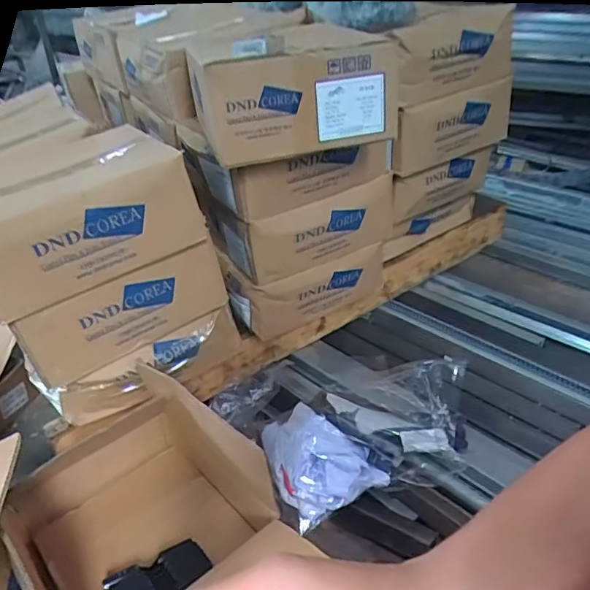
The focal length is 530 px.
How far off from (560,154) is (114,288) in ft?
6.12

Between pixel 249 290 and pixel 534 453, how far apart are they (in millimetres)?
560

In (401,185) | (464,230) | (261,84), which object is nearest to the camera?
(261,84)

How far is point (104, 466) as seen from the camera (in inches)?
35.45

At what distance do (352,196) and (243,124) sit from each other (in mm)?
281

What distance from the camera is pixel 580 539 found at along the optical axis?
300 millimetres

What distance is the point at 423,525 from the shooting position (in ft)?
2.71

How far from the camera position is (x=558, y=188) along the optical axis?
1.89 meters

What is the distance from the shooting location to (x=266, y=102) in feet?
2.35

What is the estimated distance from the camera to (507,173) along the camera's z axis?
2.01 m

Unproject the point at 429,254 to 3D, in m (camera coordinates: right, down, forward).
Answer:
(0.323, -0.097, 1.269)

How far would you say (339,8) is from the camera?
93.1 cm

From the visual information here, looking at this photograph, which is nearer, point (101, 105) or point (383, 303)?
point (383, 303)

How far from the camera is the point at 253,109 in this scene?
0.72 m

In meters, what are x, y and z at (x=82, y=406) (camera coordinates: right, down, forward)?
(-0.338, 0.177, 0.840)

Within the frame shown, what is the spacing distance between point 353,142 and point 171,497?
0.64 meters

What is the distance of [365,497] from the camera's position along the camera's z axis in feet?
2.80

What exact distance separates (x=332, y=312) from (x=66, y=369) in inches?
20.61

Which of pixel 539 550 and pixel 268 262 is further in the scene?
pixel 268 262

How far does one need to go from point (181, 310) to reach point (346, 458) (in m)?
0.34

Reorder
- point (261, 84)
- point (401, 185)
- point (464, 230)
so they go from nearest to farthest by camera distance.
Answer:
point (261, 84) → point (401, 185) → point (464, 230)

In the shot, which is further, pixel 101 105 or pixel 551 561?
pixel 101 105

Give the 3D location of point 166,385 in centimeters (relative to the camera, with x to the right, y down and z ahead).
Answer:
(-19.2, 13.6, 79.4)
